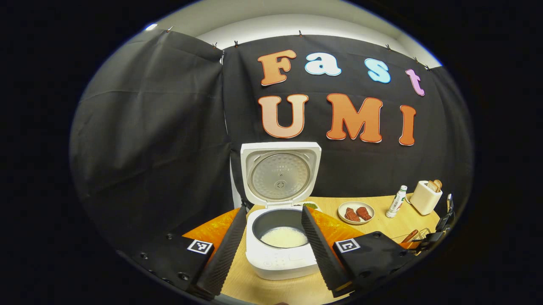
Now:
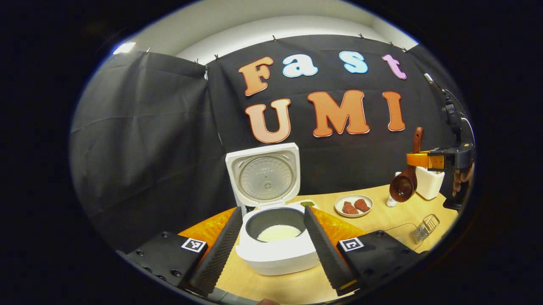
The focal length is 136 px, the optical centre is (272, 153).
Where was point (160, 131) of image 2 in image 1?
[164, 111]
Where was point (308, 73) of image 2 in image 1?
[330, 72]
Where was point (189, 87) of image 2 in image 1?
[203, 69]
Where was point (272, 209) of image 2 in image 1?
[280, 210]
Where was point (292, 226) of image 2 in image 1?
[298, 229]
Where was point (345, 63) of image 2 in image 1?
[369, 70]
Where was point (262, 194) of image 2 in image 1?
[273, 193]
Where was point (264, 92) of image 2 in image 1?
[282, 84]
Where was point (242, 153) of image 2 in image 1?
[260, 146]
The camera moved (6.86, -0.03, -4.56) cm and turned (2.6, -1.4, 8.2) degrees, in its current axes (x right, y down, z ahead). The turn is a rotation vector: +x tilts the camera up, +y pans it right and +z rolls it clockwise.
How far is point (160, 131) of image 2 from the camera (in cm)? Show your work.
Same point in image 1: (164, 111)
Lens distortion: too large to triangulate
Depth ≈ 53.2 cm
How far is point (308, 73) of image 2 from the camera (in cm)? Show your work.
Same point in image 1: (330, 72)
Lens distortion: too large to triangulate
Depth ≈ 72.2 cm
